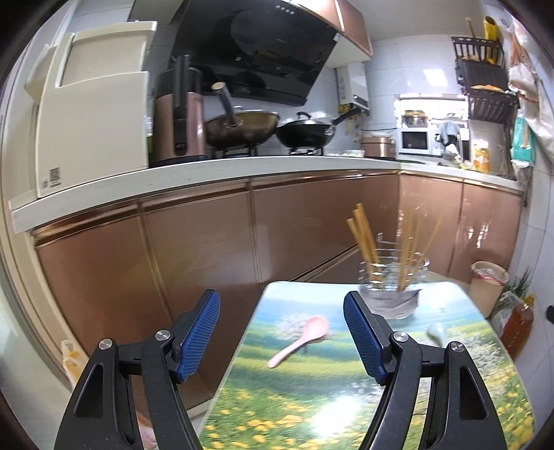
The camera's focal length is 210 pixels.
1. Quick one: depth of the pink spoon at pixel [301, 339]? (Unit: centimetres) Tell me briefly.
That's 37.6 centimetres.
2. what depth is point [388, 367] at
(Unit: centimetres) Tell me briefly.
About 6.1 centimetres.
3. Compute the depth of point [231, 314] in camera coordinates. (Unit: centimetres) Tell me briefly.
Somewhere near 53.7 centimetres.
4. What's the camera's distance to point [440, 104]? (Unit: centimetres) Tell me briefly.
Its depth is about 121.0 centimetres.
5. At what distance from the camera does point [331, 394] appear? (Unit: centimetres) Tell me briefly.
Close to 26.2 centimetres.
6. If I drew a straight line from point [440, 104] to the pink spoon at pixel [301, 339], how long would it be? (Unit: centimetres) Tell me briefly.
~210.3 centimetres
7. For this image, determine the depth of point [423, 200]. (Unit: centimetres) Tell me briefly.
Approximately 113.5 centimetres.
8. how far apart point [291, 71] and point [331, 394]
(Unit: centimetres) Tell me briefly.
Estimated: 132.6 centimetres.
